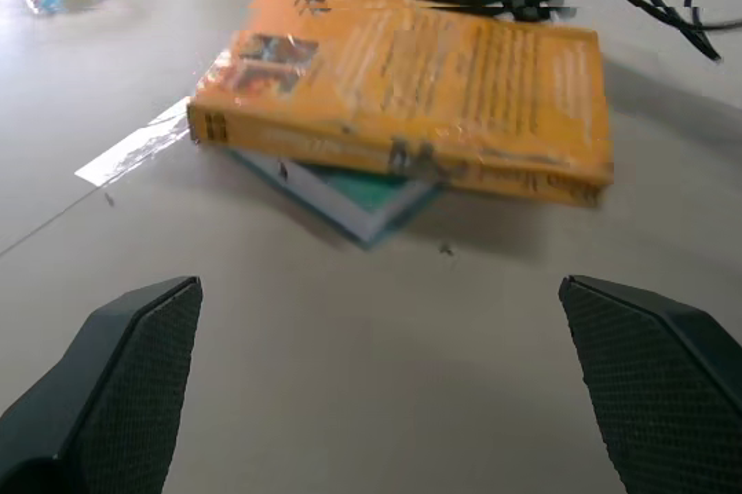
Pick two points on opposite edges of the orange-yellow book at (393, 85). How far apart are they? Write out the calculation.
Real size ≈ 22.8 cm
Edge pixels: (219, 57), (608, 121)
Size in the image = √((608 − 219)² + (121 − 57)²) = 394 px
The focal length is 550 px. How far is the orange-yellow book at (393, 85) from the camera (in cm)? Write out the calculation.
Distance from the camera = focal length × real size / size in the image = 550 × 22.8 / 394 = 31.8 cm
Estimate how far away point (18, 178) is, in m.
0.325
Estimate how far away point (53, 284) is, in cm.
27.6
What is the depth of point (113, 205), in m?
0.313
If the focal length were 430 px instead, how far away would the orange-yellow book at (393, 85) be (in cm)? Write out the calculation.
Distance from the camera = focal length × real size / size in the image = 430 × 22.8 / 394 = 24.9 cm
